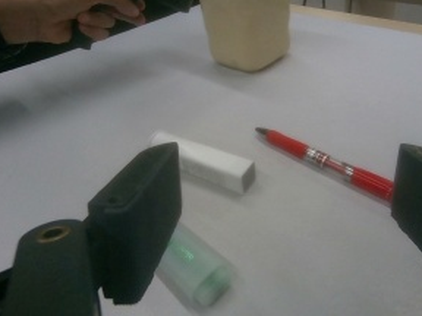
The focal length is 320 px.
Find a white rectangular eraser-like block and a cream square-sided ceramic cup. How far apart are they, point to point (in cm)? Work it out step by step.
White rectangular eraser-like block: at (202, 161), depth ≈ 23.7 cm
Cream square-sided ceramic cup: at (245, 12), depth ≈ 33.5 cm
Gap across the image ≈ 15.4 cm
Depth gap = 33.5 − 23.7 = 9.8 cm
Distance = √(gap across the image² + depth gap²) = √(15.4² + 9.8²) = 18.3 cm
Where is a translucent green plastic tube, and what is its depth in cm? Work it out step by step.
Position in the image: (192, 265)
Edge pixels: (173, 293), (211, 247)
Span in the image = √((211 − 173)² + (293 − 247)²) = 60 px
True span ≈ 3.3 cm
Depth = focal length × true span / span in the image = 320 × 3.3 / 60 = 17.6 cm
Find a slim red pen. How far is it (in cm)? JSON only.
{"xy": [327, 164], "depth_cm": 23.7}
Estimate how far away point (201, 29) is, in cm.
51.9
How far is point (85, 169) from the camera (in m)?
0.271
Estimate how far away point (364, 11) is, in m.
1.756
